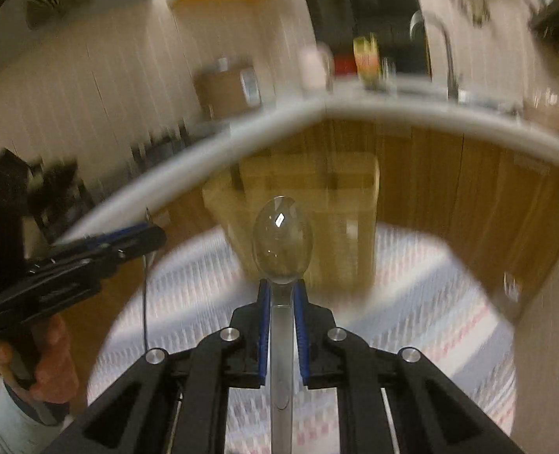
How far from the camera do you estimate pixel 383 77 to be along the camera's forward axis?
1.089m

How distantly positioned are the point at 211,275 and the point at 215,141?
406 mm

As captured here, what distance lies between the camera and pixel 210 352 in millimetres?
69

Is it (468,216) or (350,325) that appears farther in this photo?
(468,216)

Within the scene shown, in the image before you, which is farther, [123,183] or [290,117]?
[290,117]

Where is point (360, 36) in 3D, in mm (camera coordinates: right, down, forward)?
(470, -1125, 1030)

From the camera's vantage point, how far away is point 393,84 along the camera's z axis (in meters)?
1.052

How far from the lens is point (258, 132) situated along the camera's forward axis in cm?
65.1

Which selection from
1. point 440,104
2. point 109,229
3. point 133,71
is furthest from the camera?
point 133,71

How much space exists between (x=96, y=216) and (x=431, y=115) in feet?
3.185

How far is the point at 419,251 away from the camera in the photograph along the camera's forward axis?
0.310 m

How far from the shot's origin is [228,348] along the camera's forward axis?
0.238 ft

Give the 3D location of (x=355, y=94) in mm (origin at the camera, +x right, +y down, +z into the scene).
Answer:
(309, -546, 853)

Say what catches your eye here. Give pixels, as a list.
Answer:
- basket (303,195)

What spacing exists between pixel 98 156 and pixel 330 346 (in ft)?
3.641

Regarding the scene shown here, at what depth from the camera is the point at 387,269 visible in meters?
0.307

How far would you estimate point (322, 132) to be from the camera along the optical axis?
0.859 metres

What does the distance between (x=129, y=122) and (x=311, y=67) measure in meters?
0.861
